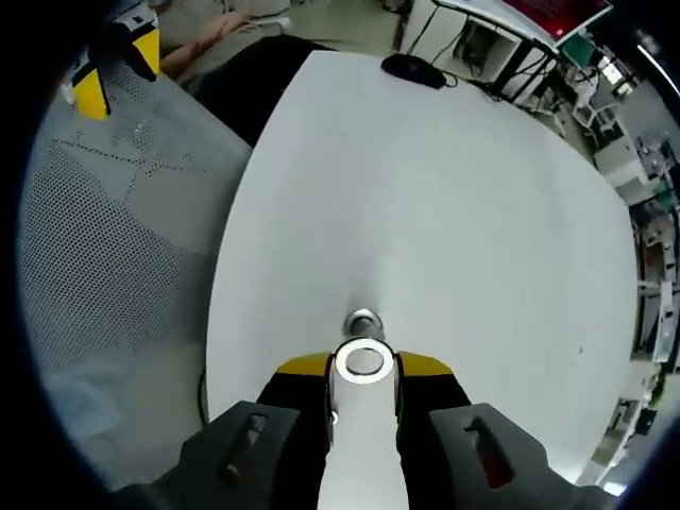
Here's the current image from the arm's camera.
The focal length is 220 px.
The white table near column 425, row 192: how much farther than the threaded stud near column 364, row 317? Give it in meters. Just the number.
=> 0.034
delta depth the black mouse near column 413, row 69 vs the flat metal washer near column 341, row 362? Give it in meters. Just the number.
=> 0.144
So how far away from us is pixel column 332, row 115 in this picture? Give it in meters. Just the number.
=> 0.259
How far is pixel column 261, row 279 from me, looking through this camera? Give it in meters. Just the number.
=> 0.214
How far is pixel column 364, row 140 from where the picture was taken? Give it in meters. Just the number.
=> 0.254
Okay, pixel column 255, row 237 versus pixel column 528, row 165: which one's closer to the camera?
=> pixel column 255, row 237
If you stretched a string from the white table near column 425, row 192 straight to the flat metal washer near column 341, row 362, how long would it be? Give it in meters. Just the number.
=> 0.205
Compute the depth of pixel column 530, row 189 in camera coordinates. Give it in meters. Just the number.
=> 0.269
